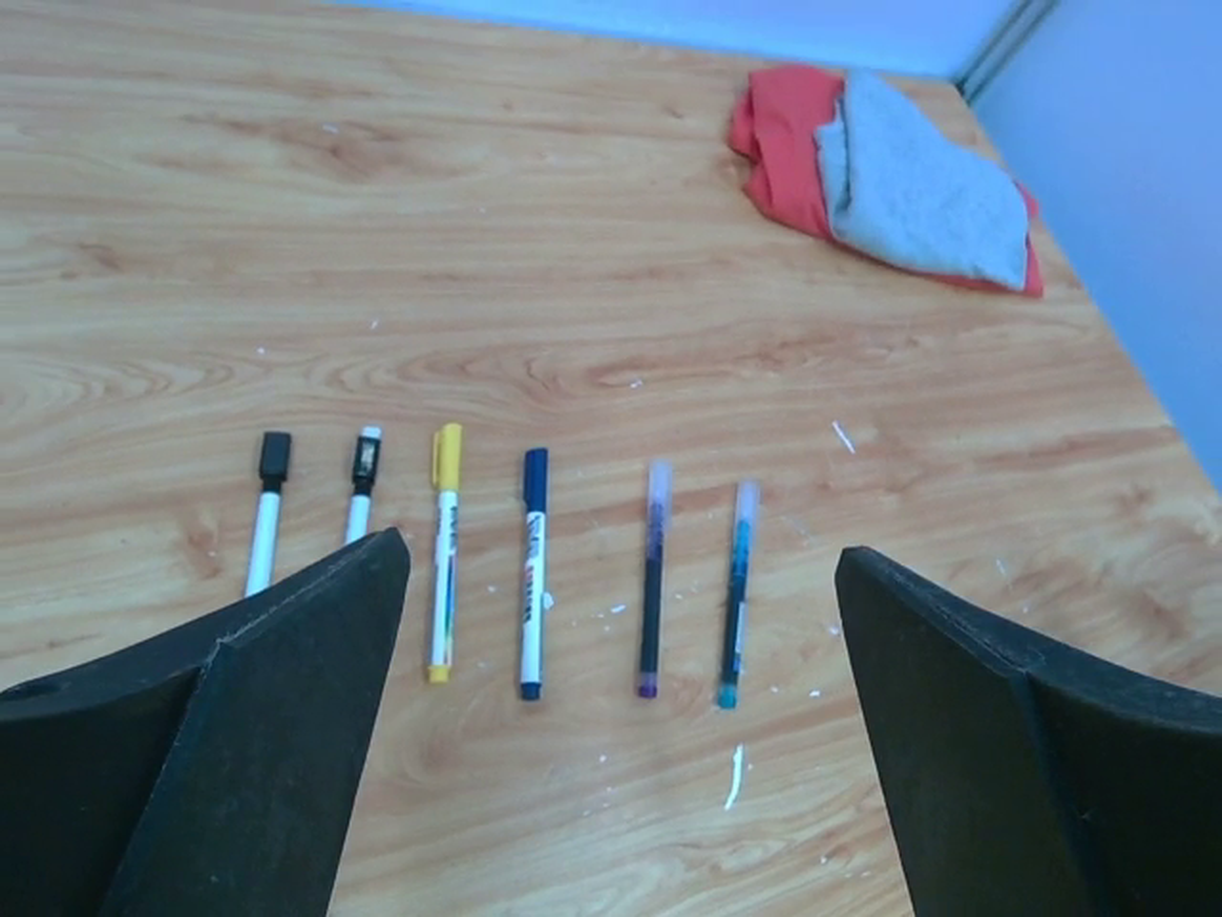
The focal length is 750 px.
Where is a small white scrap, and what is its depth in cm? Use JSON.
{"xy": [736, 778], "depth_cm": 39.0}
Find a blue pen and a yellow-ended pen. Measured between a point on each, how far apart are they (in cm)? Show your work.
Blue pen: pixel (537, 459), depth ≈ 42.4 cm
Yellow-ended pen: pixel (447, 440), depth ≈ 41.2 cm
Offset in the image plane ≈ 4.9 cm
Depth offset = 42.4 − 41.2 = 1.2 cm
Straight-line distance = √(offset in the image plane² + depth offset²) = √(4.9² + 1.2²) = 5.0 cm
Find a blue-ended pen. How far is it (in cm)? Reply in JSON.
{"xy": [749, 491], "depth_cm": 47.7}
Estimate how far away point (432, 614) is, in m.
0.374
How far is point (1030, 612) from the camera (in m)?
0.512
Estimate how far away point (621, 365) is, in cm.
49.0
